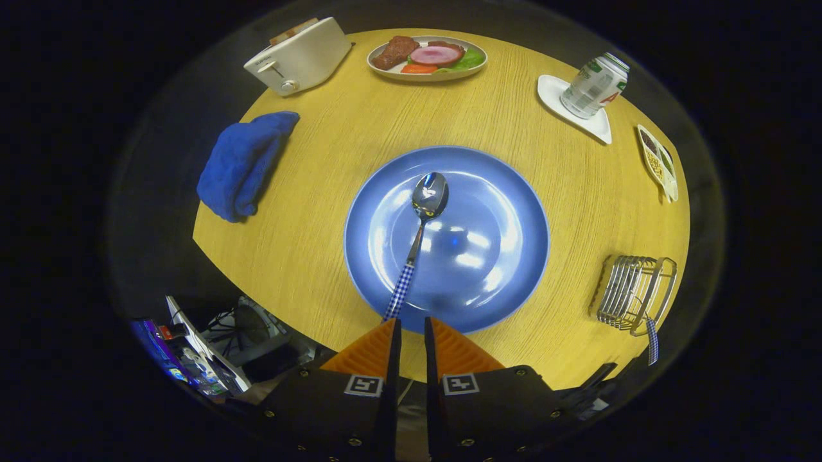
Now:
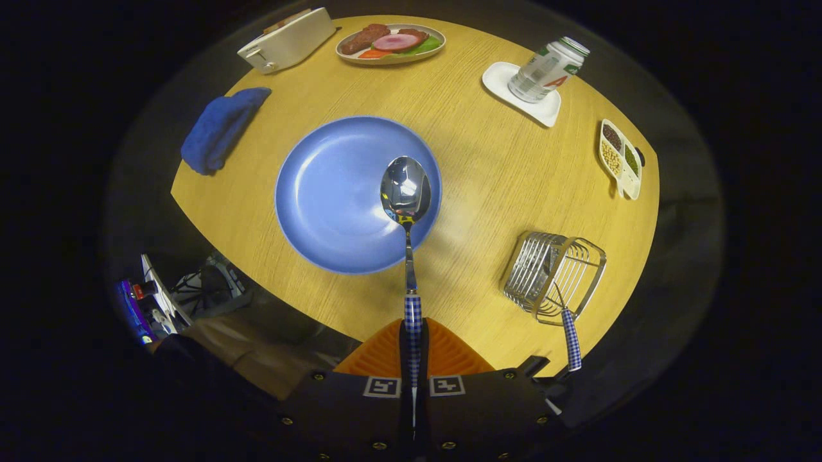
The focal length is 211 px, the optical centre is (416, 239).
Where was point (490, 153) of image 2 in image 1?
[571, 179]
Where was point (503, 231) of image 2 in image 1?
[592, 259]
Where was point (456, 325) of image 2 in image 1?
[553, 357]
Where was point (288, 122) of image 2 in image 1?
[335, 153]
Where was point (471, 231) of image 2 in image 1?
[568, 266]
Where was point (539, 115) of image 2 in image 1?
[597, 132]
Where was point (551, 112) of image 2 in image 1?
[604, 127]
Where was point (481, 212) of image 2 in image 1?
[575, 245]
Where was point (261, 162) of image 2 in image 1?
[310, 203]
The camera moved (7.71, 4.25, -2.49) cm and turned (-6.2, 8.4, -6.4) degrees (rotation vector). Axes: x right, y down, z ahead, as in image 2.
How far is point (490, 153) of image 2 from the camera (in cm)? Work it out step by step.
Same point in image 1: (571, 179)
Lens distortion: too large to triangulate
Depth: about 24.7 cm
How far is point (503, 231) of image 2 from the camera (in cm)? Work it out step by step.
Same point in image 1: (592, 259)
Lens distortion: too large to triangulate
Depth: about 25.4 cm
